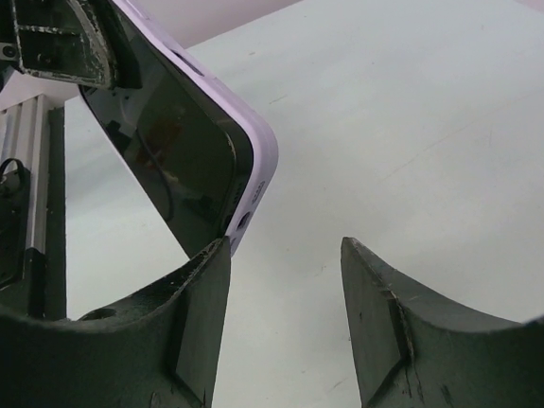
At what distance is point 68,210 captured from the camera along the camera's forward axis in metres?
0.475

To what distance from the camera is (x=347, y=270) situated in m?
0.132

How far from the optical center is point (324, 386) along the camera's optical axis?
0.924 ft

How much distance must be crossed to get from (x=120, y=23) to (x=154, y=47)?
3.4 cm

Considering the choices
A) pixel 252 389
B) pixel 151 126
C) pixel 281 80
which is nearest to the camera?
pixel 151 126

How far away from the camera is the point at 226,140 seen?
11.4 centimetres

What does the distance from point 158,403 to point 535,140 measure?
42.8 cm

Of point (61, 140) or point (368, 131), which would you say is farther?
point (61, 140)

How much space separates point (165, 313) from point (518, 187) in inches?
14.52

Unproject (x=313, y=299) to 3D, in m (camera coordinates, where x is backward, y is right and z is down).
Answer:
(-0.325, 0.037, 0.084)

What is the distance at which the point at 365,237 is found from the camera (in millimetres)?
349

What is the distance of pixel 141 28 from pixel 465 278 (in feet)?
0.971

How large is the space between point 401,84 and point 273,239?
0.267 metres

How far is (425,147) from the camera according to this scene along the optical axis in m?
0.396

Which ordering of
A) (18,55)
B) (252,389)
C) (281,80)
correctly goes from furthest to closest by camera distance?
(281,80), (252,389), (18,55)

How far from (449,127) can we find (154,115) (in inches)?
14.15

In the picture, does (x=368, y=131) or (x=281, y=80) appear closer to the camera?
(x=368, y=131)

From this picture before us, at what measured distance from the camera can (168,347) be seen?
0.245 feet

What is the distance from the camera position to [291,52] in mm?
571

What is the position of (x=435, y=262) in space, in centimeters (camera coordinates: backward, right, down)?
(-31.7, 14.3, 5.1)

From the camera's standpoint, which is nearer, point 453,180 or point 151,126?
point 151,126

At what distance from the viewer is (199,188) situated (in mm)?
133

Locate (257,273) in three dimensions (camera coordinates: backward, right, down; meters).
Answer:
(-0.355, -0.013, 0.066)
